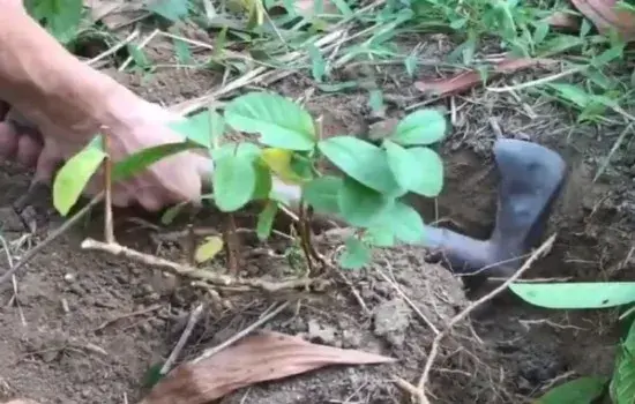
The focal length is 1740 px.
[INFO] the plant stem seen at x=107, y=189 distance from viewpoint: 126 cm
[INFO] the dry brown leaf seen at x=475, y=77 distance from viewpoint: 163 cm
[INFO] the exposed root seen at x=202, y=271 distance from viewpoint: 133 cm
[INFO] the young plant seen at x=299, y=169 distance from viewpoint: 123 cm
[INFO] the green leaf seen at x=273, y=120 distance from viewpoint: 122 cm
